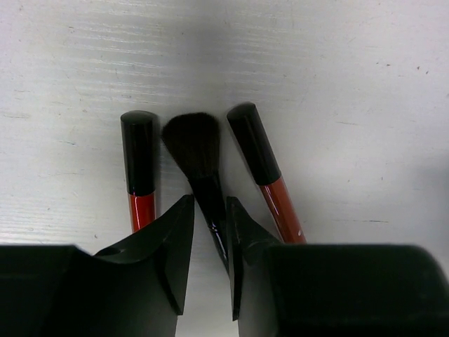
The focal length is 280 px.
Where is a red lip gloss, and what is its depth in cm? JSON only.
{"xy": [243, 119], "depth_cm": 11.9}
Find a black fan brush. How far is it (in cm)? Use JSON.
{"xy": [191, 135], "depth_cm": 12.3}
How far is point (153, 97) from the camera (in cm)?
11.8
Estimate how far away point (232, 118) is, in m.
0.12
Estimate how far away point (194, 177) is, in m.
0.14
